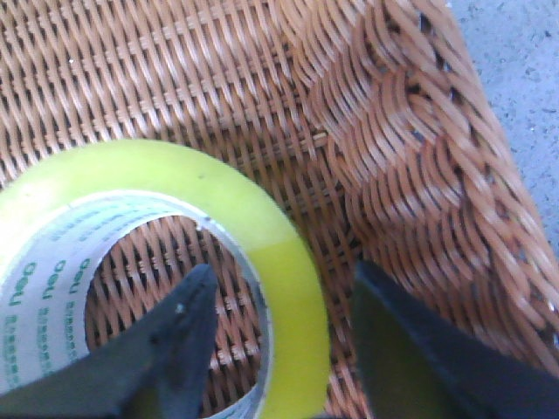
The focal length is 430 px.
**lateral/vertical alignment correction for the tape
[A] left by 58 millimeters / up by 25 millimeters
[B] left by 58 millimeters / down by 25 millimeters
[C] right by 58 millimeters / up by 25 millimeters
[D] right by 58 millimeters / down by 25 millimeters**
A

**lateral/vertical alignment correction for the brown basket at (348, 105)
[A] left by 25 millimeters / down by 48 millimeters
[B] right by 25 millimeters / down by 48 millimeters
[C] right by 25 millimeters / up by 48 millimeters
[D] left by 25 millimeters / up by 48 millimeters**
C

**distance camera the brown basket
[A] 99 millimeters
[B] 149 millimeters**
B

